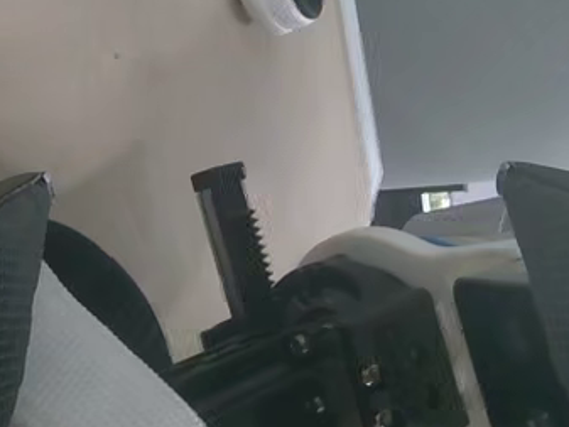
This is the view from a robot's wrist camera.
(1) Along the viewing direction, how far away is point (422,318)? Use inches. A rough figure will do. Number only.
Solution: 6
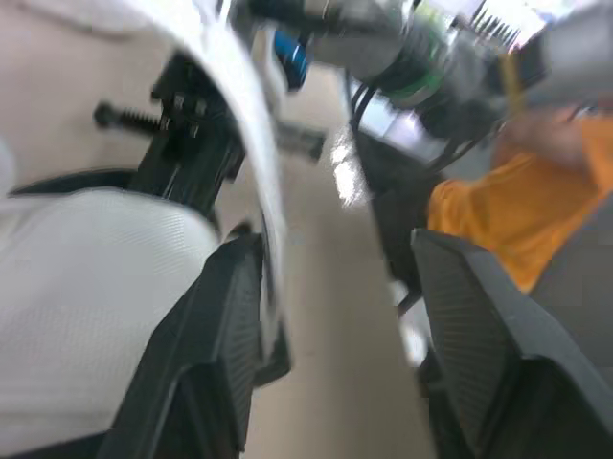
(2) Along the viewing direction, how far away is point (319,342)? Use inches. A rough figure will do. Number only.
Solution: 8
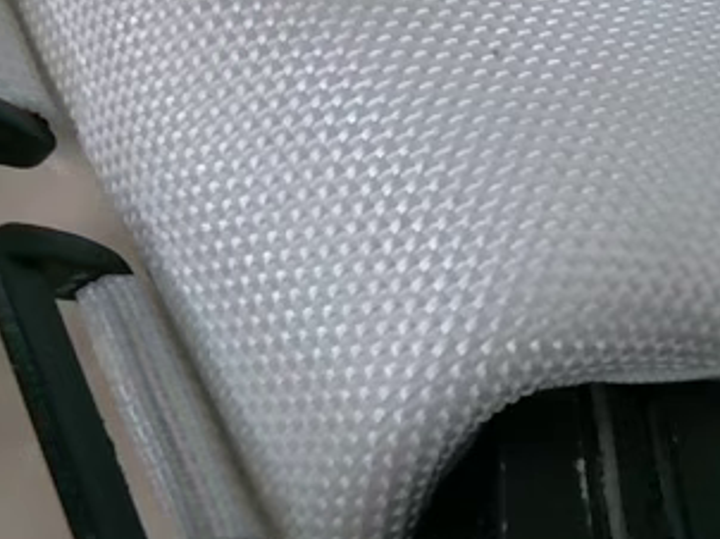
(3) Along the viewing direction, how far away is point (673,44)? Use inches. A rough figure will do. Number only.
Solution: 3
